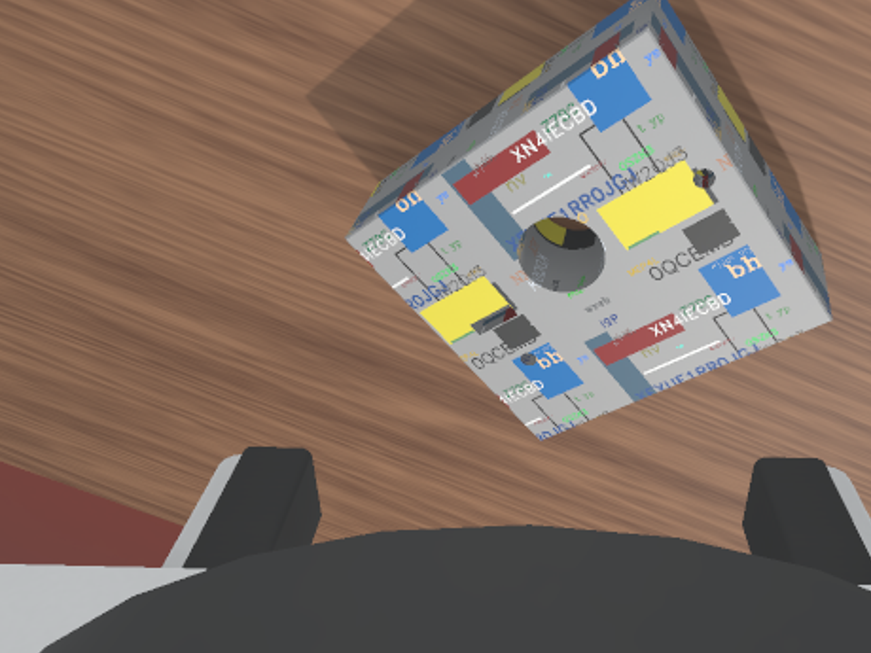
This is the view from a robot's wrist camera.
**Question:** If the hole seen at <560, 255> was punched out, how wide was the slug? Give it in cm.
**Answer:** 2.4

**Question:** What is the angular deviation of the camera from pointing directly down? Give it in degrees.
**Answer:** 42

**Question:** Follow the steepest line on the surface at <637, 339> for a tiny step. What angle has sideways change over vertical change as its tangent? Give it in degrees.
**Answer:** 90

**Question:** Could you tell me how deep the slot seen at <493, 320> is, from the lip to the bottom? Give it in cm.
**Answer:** 0.7

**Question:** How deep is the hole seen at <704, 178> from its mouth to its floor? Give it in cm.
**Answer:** 0.7

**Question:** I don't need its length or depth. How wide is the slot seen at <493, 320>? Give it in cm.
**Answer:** 0.5

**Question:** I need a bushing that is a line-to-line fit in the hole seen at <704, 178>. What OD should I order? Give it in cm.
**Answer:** 0.5

